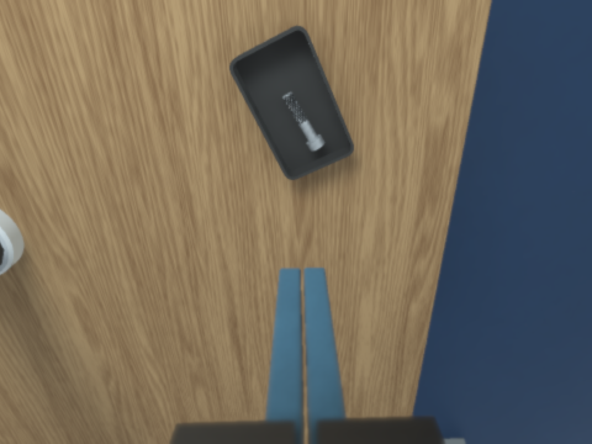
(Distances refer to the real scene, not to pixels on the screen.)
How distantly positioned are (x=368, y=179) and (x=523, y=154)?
103.1 cm

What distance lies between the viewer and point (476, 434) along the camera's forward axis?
6.185ft

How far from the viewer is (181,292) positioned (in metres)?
0.448

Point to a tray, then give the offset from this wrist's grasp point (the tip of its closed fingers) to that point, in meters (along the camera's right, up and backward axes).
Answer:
[307,89], offset (0.008, 0.139, -0.227)

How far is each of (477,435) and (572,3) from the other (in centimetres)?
191.1

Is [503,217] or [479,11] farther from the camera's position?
[503,217]

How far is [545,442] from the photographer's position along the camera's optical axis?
6.315 feet

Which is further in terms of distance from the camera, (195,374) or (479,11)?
(195,374)

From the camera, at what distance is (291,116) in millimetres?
346

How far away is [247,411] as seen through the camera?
0.558 m

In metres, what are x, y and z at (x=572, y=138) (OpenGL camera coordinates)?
(0.857, 0.259, -1.143)

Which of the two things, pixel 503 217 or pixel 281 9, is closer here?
pixel 281 9

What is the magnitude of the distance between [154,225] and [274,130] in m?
0.166

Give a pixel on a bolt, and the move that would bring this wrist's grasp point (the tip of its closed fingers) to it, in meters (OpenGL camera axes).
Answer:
(304, 123), offset (0.005, 0.109, -0.229)

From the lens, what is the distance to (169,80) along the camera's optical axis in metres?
0.333

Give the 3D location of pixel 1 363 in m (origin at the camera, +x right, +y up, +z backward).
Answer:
(-0.387, -0.185, -0.503)

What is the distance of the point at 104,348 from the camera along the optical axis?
1.613 feet

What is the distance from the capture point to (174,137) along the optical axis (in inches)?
14.08

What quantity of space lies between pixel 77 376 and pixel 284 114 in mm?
455
